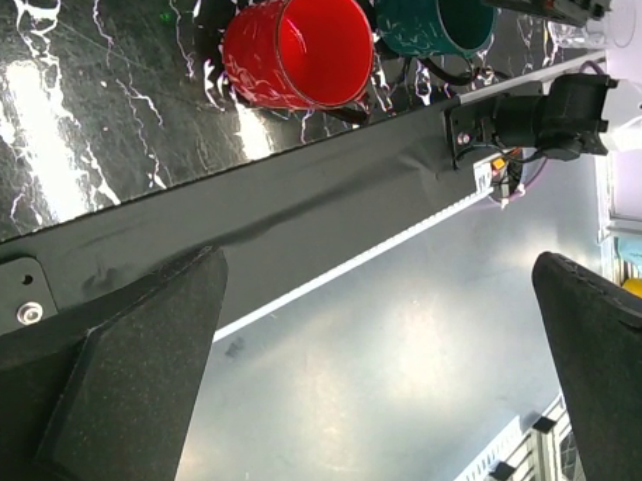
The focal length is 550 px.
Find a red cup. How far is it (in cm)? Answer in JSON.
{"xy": [298, 48], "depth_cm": 46.3}
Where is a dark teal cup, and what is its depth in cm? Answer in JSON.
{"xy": [423, 17], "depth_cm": 48.9}
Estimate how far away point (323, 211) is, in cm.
50.6
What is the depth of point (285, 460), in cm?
49.9
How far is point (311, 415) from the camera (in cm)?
51.5
